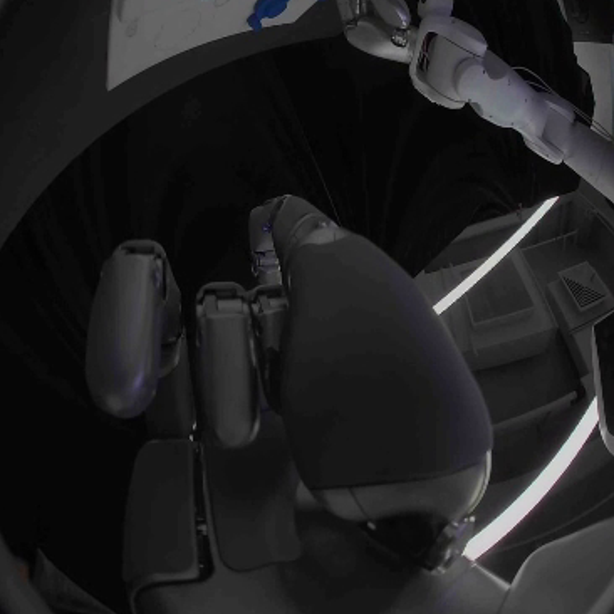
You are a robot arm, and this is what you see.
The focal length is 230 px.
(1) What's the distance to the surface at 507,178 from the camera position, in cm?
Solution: 90.3 cm
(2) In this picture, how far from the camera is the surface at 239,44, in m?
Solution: 0.289 m
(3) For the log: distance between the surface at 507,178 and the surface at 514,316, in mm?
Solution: 1438 mm
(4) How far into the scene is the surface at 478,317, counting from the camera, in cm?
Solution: 191.8 cm
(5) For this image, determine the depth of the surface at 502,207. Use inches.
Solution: 41.8 in
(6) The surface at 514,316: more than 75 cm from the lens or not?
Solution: yes
